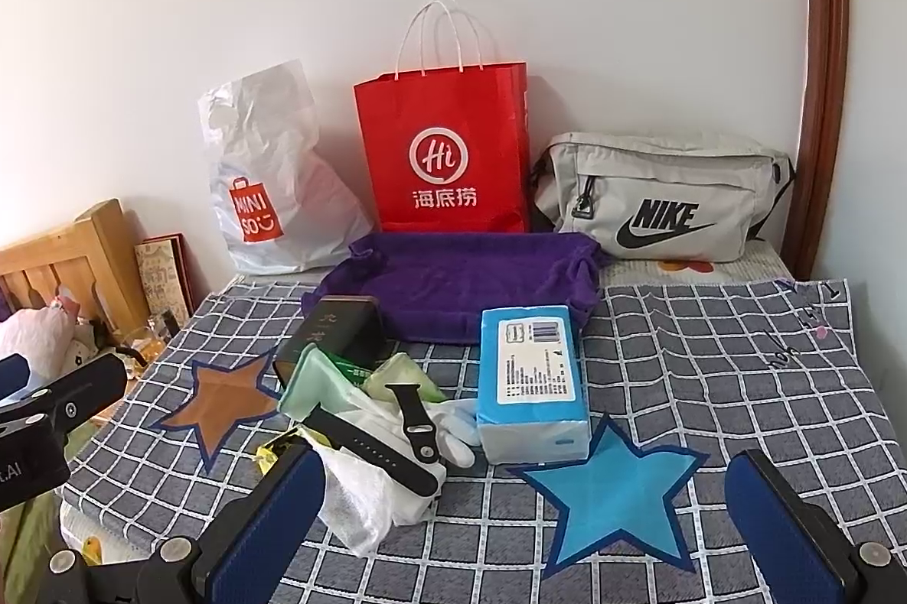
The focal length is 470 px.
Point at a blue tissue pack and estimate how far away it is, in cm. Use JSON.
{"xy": [530, 389], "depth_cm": 39.1}
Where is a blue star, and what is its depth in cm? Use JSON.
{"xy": [607, 496], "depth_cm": 35.9}
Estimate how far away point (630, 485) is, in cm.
36.4
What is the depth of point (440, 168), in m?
0.643
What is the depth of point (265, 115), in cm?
52.7
